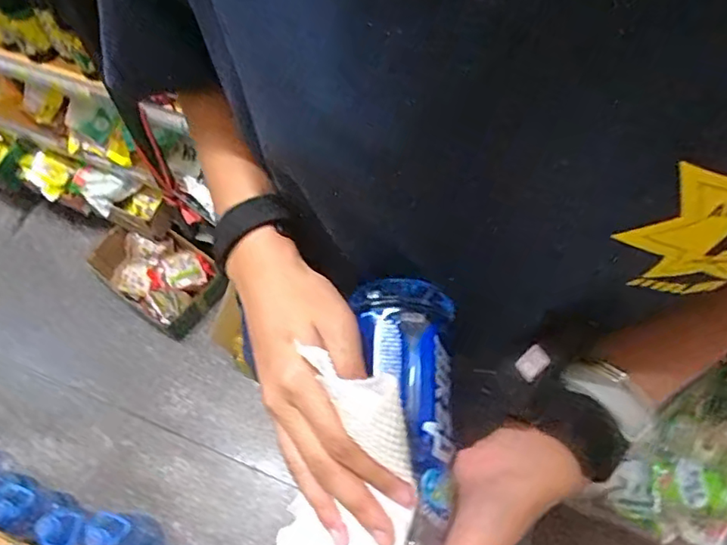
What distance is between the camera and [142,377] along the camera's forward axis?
1.39 meters

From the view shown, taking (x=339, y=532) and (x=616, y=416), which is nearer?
(x=339, y=532)

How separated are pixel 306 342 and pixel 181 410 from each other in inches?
45.36

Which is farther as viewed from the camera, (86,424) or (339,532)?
(86,424)

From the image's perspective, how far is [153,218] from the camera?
1.38 meters

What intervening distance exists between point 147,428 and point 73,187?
616 millimetres

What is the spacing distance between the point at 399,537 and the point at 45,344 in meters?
1.40

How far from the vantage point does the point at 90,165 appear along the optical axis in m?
1.30

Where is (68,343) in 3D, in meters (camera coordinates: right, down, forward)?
(-0.747, 0.180, 1.424)

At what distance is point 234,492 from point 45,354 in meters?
0.60

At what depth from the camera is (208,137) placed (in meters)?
0.39

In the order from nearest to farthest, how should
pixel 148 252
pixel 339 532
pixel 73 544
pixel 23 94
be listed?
pixel 339 532
pixel 73 544
pixel 23 94
pixel 148 252

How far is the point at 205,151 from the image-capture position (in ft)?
1.28

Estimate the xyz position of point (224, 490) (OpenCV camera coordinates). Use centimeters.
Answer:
(-31.5, 49.3, 127.9)

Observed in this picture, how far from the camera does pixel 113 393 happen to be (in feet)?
4.52

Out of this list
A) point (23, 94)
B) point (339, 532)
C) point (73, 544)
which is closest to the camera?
point (339, 532)

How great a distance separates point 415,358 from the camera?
339mm

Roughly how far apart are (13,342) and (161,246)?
1.432 ft

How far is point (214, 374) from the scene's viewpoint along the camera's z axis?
138.7cm

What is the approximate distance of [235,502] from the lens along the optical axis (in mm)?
1270

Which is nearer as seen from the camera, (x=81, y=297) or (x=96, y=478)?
(x=96, y=478)

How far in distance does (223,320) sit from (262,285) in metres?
0.91

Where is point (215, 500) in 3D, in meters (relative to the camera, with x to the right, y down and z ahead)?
(-0.330, 0.509, 1.264)
